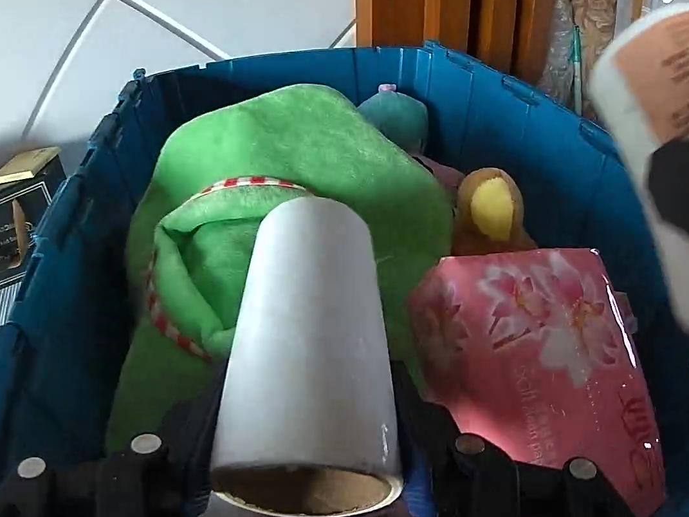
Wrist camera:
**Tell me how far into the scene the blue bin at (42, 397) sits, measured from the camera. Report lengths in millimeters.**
Looks like 120 millimeters.

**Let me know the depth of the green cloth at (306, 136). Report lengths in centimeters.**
That's 19 centimeters.

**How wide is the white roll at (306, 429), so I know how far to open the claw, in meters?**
It measures about 0.04 meters.

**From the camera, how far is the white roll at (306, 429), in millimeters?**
Somewhere near 77 millimeters.

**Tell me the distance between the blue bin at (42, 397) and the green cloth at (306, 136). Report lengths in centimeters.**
Roughly 17 centimeters in a straight line.

